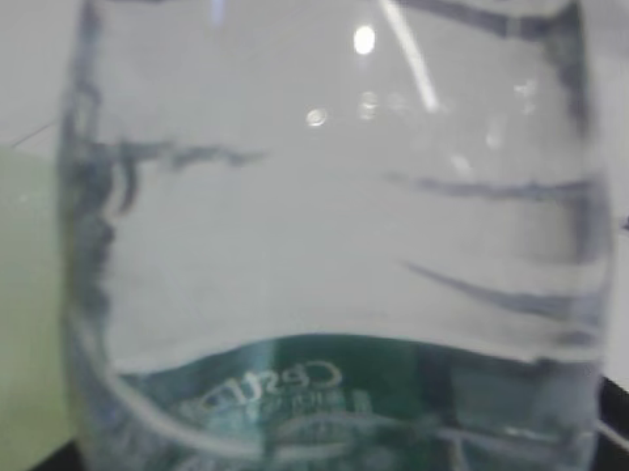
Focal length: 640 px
the spot at (202, 224) camera distance = 267 millimetres.
depth order the spot at (117, 230) vs the spot at (202, 399) - farther = The spot at (117, 230).
more distant of the spot at (13, 110) / the spot at (548, 238) = The spot at (13, 110).
the spot at (562, 310) distance from viewpoint = 235 millimetres.
depth at the spot at (58, 106) = 353 millimetres.
